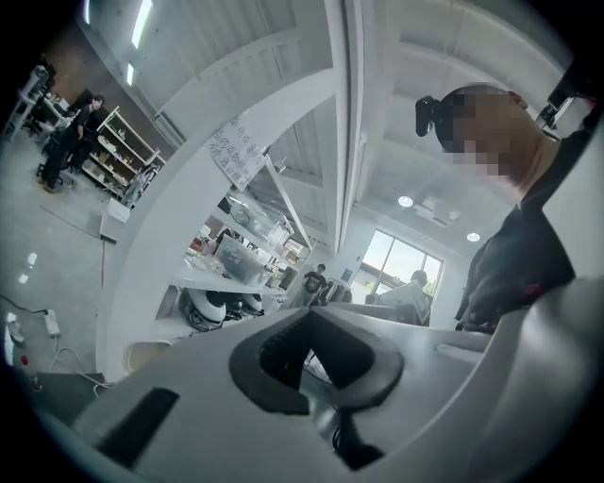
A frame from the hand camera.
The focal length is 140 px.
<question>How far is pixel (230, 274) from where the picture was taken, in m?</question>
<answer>Approx. 1.207 m</answer>
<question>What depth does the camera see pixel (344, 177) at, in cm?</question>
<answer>Approx. 199.3 cm</answer>
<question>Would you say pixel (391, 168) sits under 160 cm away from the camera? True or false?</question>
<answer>False</answer>
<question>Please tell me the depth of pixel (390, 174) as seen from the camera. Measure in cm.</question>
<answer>Approx. 348.1 cm</answer>
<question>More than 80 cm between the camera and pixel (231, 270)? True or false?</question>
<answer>True</answer>
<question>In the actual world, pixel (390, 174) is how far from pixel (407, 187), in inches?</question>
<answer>Approx. 24.9 in</answer>
